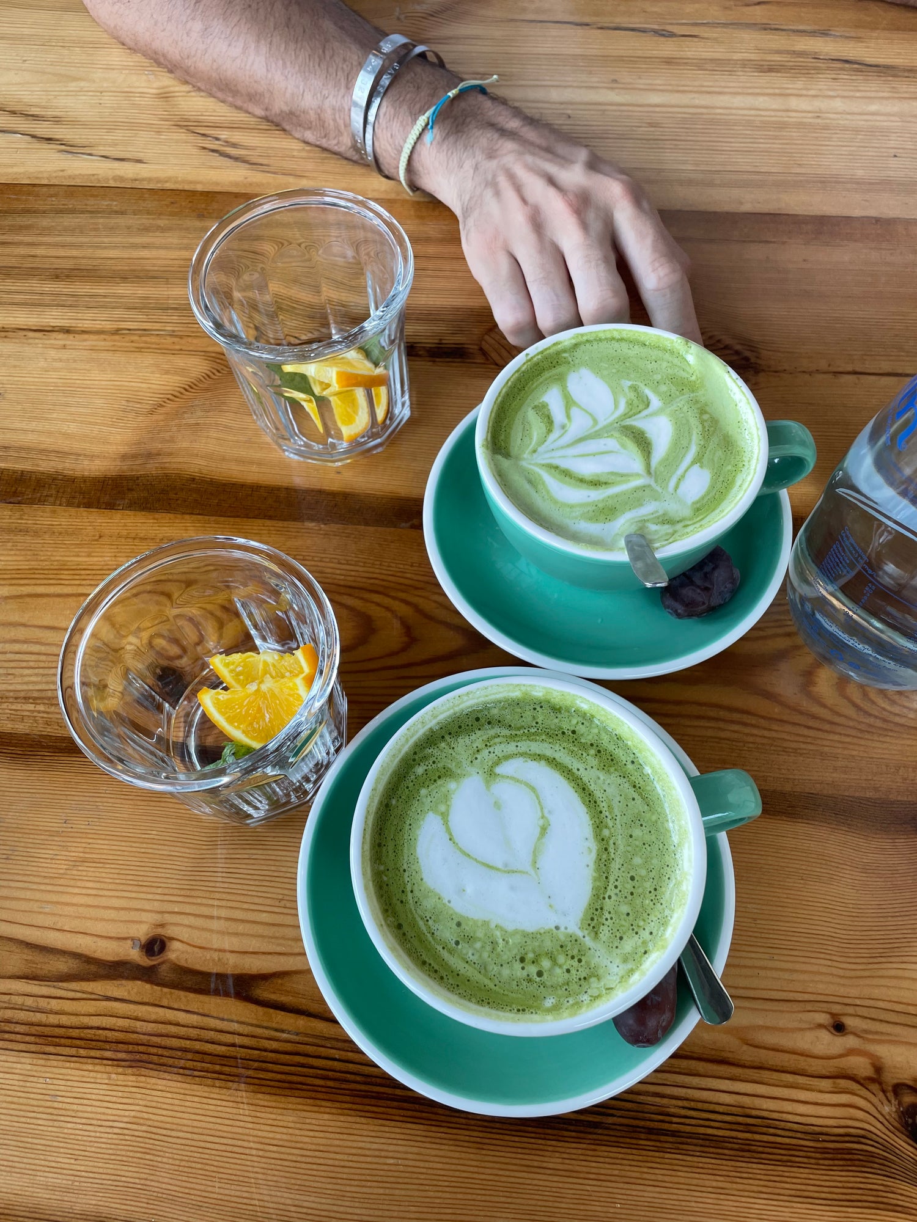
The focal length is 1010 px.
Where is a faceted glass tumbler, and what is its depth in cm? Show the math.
Location: (172, 663)
Endpoints: (109, 578), (312, 795)
Apparent size = sqrt((312 - 109)**2 + (795 - 578)**2) = 297 px
Physical size ~ 11.0 cm
Distance from the camera = focal length * physical size / apparent size = 1010 * 11.0 / 297 = 37.4 cm
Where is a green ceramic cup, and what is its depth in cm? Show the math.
Location: (694, 804)
Endpoints: (360, 914), (757, 789)
Apparent size = sqrt((757 - 360)**2 + (914 - 789)**2) = 416 px
Physical size ~ 12.7 cm
Distance from the camera = focal length * physical size / apparent size = 1010 * 12.7 / 416 = 30.8 cm
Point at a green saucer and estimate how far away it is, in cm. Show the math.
Location: (422, 1025)
Endpoints: (304, 838), (623, 1087)
Apparent size = sqrt((623 - 304)**2 + (1087 - 838)**2) = 405 px
Physical size ~ 12.8 cm
Distance from the camera = focal length * physical size / apparent size = 1010 * 12.8 / 405 = 31.9 cm
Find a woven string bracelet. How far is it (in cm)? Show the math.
Location: (429, 123)
Endpoints: (398, 177), (491, 76)
Apparent size = sqrt((491 - 398)**2 + (177 - 76)**2) = 137 px
Physical size ~ 6.4 cm
Distance from the camera = focal length * physical size / apparent size = 1010 * 6.4 / 137 = 47.2 cm
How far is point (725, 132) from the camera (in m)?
0.493
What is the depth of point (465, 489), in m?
0.410
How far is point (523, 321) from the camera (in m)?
0.443
